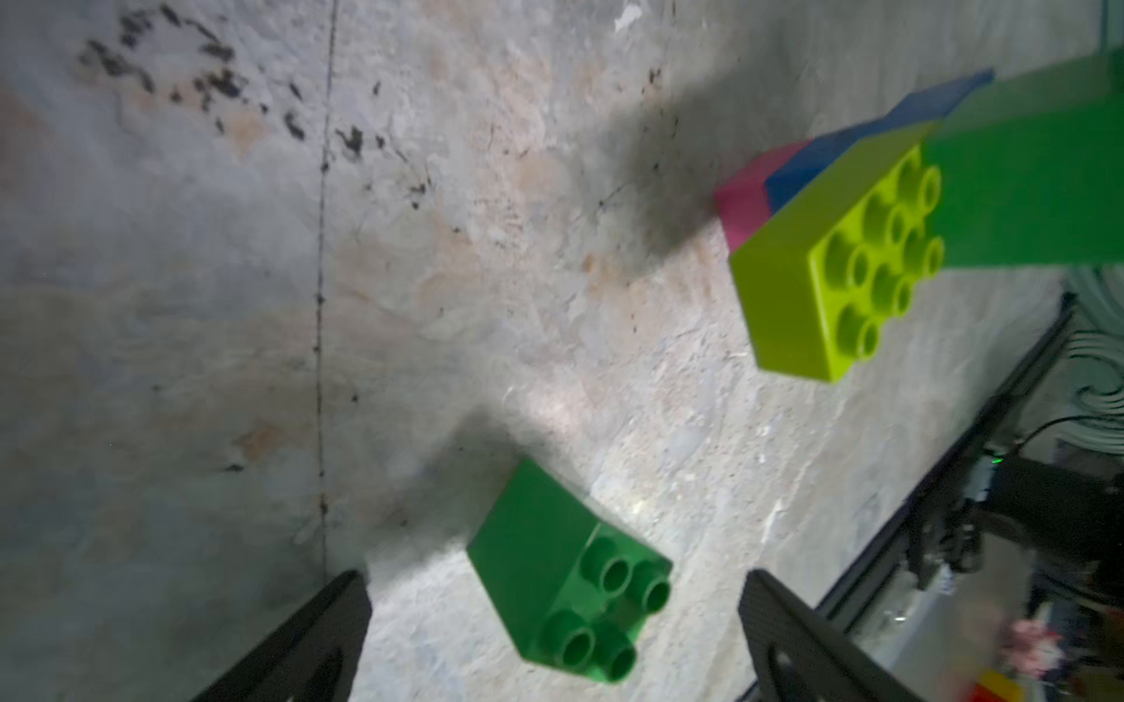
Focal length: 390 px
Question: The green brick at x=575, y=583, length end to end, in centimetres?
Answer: That's around 4.7 centimetres.

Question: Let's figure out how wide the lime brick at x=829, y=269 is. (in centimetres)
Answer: Just about 3.5 centimetres.

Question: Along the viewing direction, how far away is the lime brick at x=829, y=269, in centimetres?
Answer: 7.9 centimetres from the camera.

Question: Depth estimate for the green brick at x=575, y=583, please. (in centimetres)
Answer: About 8.6 centimetres.

